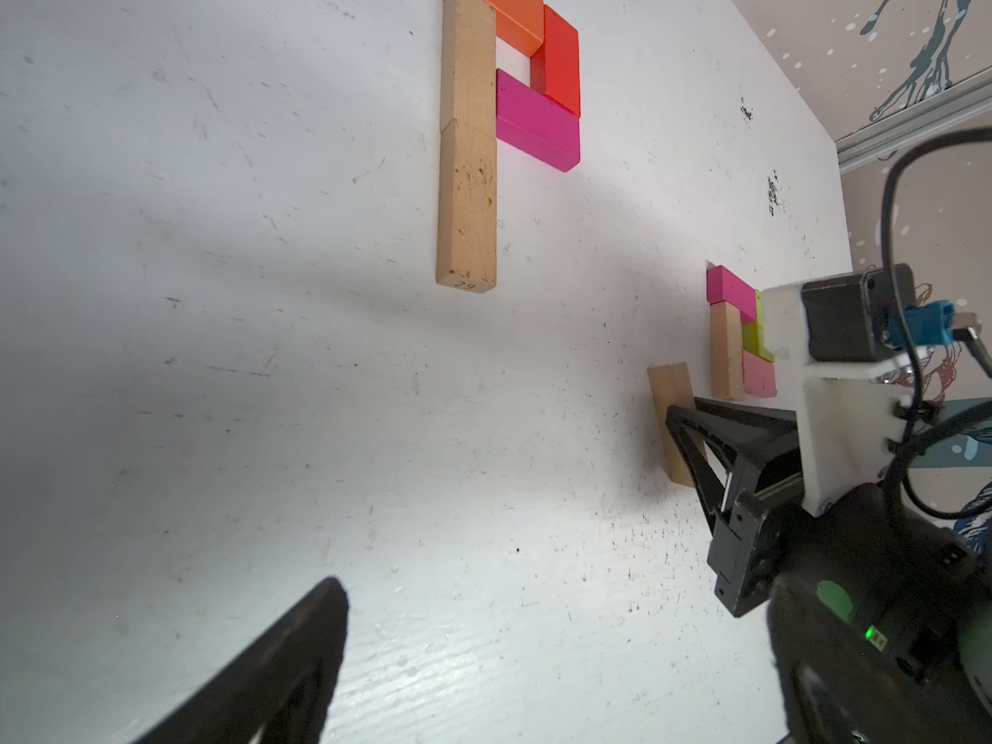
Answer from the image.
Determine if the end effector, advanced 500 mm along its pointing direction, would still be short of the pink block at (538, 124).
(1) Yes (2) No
2
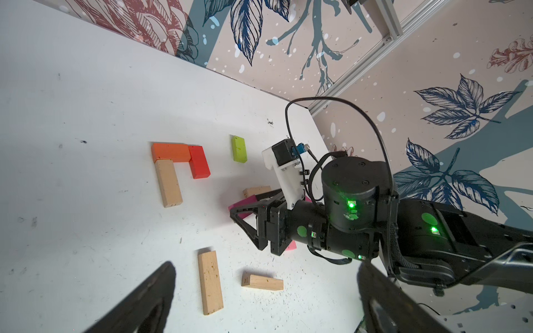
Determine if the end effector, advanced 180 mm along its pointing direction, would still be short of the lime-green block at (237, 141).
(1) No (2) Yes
2
